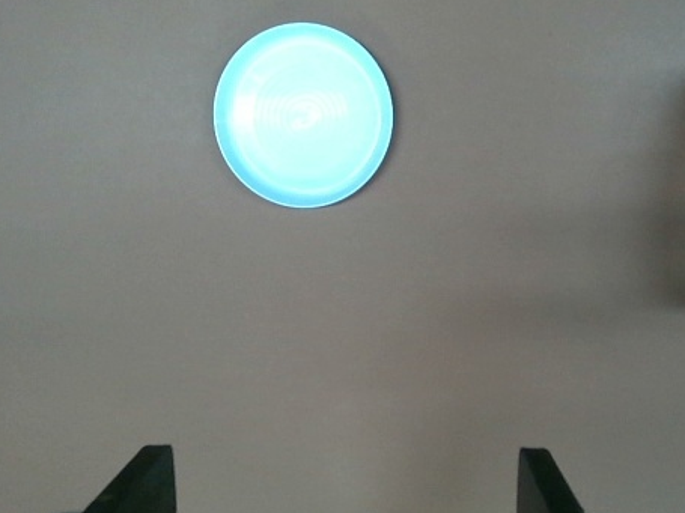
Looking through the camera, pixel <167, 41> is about 62 cm away.
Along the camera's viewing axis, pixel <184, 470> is 71 cm out.
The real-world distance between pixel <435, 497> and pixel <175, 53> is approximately 58 cm.
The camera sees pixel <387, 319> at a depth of 65 cm.
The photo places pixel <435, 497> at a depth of 69 cm.
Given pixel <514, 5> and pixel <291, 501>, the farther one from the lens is pixel <291, 501>.
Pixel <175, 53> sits 62 cm from the camera.
